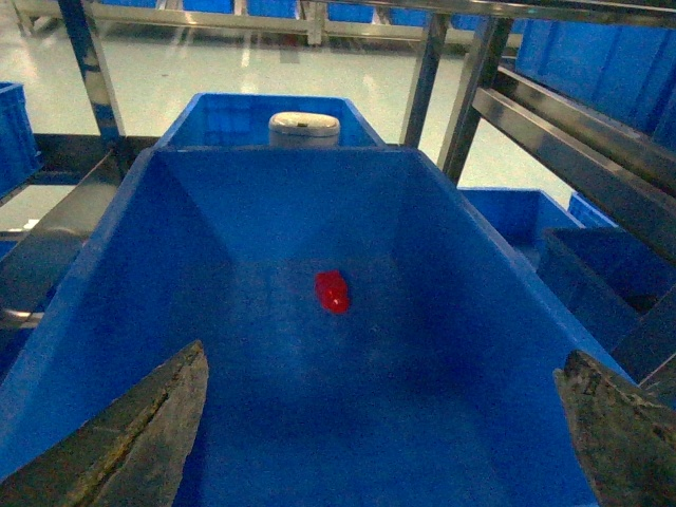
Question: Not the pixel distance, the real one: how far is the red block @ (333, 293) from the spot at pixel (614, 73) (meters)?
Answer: 0.611 m

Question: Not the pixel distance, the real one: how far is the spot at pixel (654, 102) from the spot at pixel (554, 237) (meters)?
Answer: 0.263 m

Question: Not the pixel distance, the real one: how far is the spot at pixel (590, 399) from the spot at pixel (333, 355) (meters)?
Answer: 0.413 m

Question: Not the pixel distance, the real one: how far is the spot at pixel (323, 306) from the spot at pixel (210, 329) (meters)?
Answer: 0.143 m

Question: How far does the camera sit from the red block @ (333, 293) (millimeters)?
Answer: 538 mm

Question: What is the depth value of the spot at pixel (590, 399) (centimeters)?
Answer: 8.8 cm

